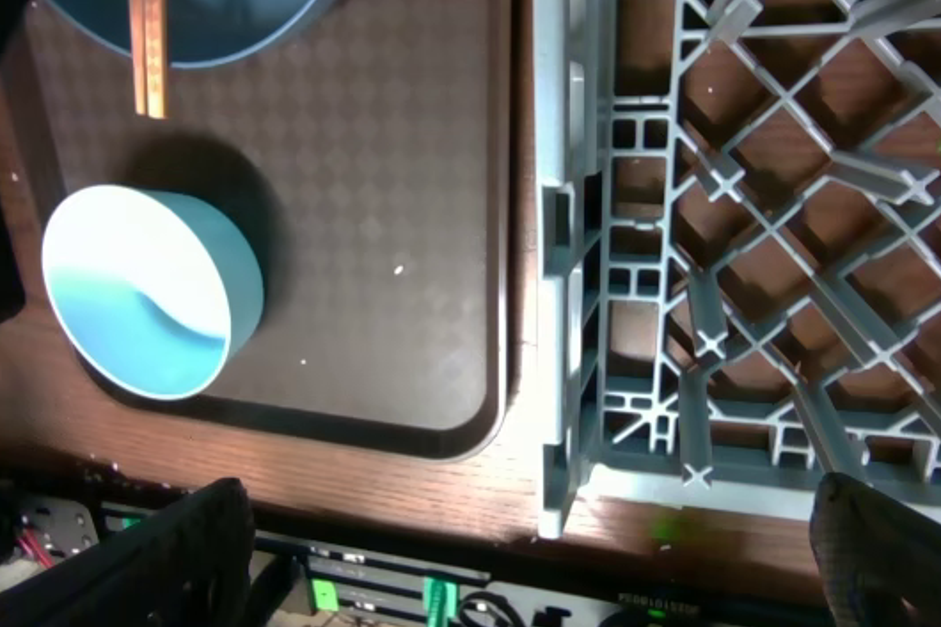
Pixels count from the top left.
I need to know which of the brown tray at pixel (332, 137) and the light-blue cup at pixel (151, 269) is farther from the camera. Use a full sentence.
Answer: Between the brown tray at pixel (332, 137) and the light-blue cup at pixel (151, 269), the greater distance from the camera belongs to the light-blue cup.
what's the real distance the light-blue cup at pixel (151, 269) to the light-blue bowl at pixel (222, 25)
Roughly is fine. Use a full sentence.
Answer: Measured point to point, the light-blue cup at pixel (151, 269) and the light-blue bowl at pixel (222, 25) are 15 centimetres apart.
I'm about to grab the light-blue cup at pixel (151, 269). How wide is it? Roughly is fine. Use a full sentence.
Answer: A gripper closing on the light-blue cup at pixel (151, 269) needs an opening of about 12 centimetres.
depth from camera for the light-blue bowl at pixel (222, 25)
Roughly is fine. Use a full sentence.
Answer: The depth of the light-blue bowl at pixel (222, 25) is 28 centimetres.
